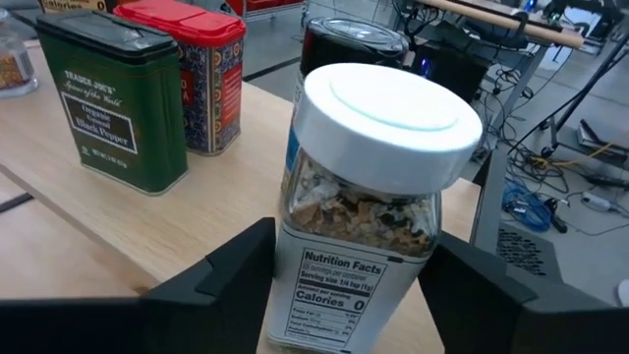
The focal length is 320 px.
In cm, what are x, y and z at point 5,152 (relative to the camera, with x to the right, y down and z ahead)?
(-18.4, -1.6, 18.7)

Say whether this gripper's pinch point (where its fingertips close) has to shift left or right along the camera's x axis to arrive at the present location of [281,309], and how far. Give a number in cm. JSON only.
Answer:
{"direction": "left", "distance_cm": 2.2}

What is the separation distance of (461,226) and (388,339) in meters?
0.103

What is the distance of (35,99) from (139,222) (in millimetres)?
155

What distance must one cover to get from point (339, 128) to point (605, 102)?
4099 millimetres

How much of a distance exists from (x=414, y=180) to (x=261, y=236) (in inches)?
1.73

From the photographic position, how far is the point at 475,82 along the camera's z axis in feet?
7.142

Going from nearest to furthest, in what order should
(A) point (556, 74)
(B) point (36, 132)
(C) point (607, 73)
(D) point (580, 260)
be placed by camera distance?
(B) point (36, 132), (D) point (580, 260), (A) point (556, 74), (C) point (607, 73)

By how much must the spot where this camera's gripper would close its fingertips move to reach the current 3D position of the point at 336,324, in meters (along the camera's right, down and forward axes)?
(-0.003, 0.031, 0.001)

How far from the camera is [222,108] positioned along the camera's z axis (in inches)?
8.18

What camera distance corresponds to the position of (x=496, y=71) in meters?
2.491

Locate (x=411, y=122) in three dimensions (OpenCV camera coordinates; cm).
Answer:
(2.1, -1.3, 7.0)

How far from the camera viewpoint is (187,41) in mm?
173

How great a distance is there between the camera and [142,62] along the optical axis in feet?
0.458

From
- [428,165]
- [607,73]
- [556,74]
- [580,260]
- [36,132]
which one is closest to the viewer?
[428,165]

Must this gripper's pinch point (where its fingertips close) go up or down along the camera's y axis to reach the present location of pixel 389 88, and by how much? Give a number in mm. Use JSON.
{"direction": "up", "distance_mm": 42}

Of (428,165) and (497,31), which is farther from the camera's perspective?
(497,31)

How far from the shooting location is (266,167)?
0.731 ft

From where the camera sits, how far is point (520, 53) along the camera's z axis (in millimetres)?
2128

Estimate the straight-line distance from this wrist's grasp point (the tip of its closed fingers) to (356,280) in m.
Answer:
0.019

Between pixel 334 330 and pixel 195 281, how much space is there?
0.067 meters

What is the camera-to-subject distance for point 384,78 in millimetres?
87

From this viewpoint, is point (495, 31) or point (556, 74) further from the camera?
point (556, 74)

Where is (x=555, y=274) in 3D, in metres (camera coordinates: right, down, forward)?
(0.464, 0.184, 0.610)

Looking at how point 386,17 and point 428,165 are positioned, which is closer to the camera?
point 428,165

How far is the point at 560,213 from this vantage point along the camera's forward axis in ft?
5.979

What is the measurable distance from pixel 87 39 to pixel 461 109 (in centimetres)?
15.5
